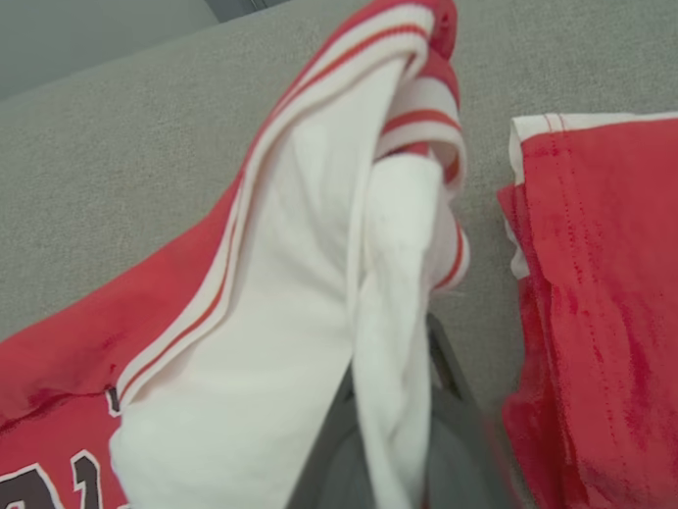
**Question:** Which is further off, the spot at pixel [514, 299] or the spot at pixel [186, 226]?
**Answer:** The farther one is the spot at pixel [186, 226].

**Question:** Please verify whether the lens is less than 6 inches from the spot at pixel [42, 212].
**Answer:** No

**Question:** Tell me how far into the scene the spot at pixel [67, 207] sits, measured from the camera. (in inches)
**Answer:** Approximately 11.3 inches.

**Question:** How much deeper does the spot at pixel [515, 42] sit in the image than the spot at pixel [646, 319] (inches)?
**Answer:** The spot at pixel [515, 42] is 4.3 inches farther back.

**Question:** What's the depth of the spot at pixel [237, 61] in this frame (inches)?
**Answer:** It's 11.4 inches away.

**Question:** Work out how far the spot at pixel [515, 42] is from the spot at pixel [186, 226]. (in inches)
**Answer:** It's about 7.3 inches.

